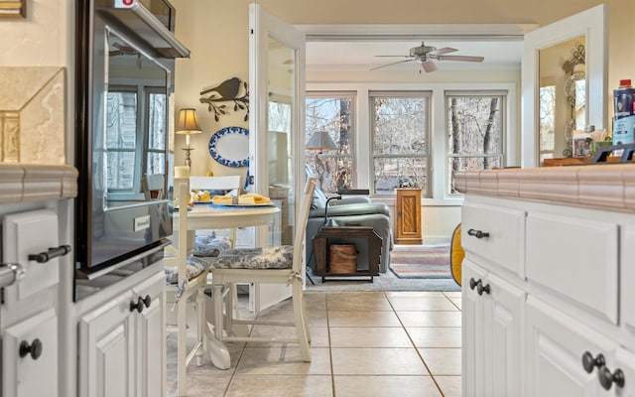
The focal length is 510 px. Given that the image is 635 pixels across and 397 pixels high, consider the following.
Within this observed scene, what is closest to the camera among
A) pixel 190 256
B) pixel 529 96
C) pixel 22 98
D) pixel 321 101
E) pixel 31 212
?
pixel 31 212

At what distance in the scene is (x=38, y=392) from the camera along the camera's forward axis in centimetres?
80

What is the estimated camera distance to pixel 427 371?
2.48 m

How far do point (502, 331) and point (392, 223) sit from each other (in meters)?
6.46

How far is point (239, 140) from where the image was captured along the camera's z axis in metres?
4.28

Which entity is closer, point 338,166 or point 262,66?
point 262,66

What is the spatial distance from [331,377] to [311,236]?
2.62m

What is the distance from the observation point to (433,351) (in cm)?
277

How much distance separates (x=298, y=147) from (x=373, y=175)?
12.8ft

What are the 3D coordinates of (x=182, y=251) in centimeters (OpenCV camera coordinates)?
(-59, 23, 222)

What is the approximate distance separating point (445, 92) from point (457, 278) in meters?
4.82

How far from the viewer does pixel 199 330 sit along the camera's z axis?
8.42 ft

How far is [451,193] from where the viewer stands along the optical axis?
789 centimetres

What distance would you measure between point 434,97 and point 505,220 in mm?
6912

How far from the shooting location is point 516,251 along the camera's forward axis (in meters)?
1.16

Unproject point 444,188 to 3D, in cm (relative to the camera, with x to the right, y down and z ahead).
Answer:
(197, -16, 787)

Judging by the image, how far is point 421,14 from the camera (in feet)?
14.0

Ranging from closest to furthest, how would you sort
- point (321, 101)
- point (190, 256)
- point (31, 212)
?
point (31, 212) → point (190, 256) → point (321, 101)

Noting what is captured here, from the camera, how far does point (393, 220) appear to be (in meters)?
7.70

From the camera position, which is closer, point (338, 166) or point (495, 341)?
point (495, 341)

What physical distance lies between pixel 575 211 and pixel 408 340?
2.23m

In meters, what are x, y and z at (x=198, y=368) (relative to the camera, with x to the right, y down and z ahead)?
(-0.59, 0.85, 2.53)

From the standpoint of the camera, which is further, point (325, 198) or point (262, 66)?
point (325, 198)
